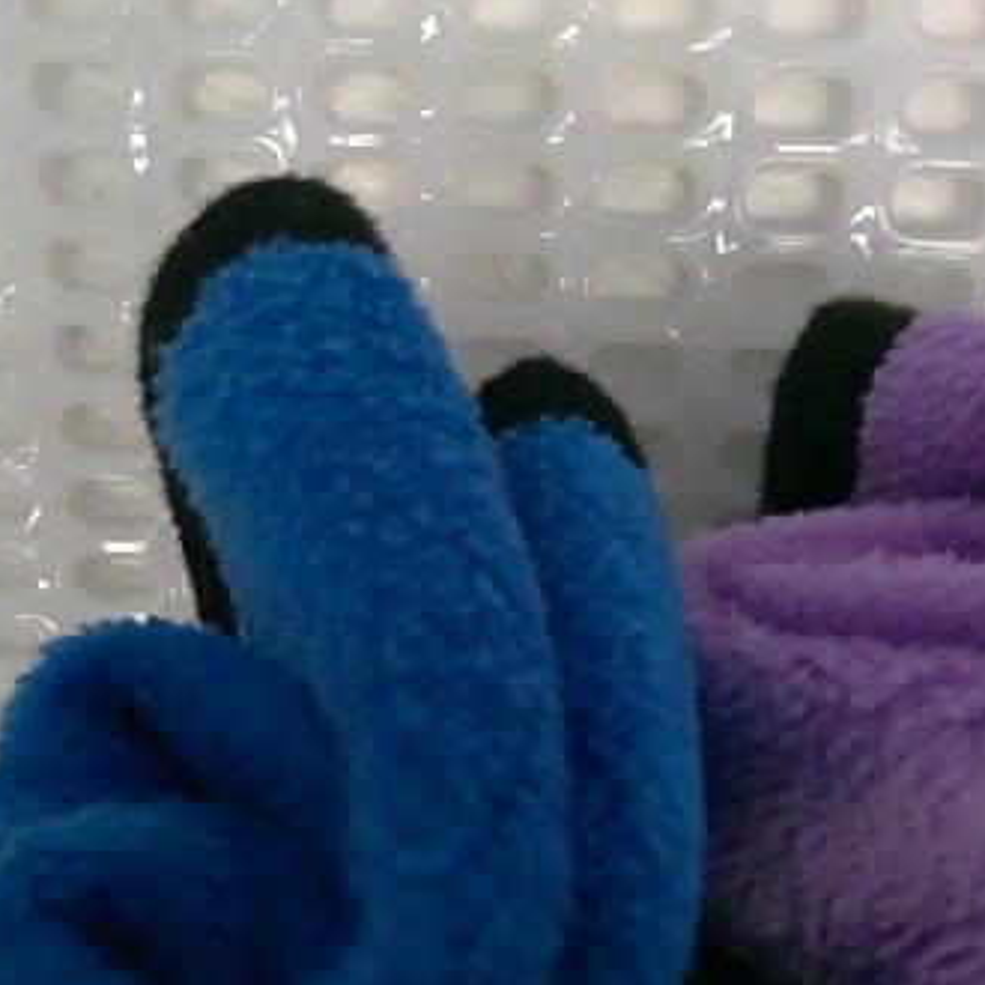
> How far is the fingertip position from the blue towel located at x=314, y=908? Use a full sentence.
The blue towel located at x=314, y=908 sits 8.4 centimetres from the gripper's fingertips.
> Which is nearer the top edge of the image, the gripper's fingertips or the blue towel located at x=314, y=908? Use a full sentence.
The gripper's fingertips are closer to the top edge than the blue towel located at x=314, y=908.
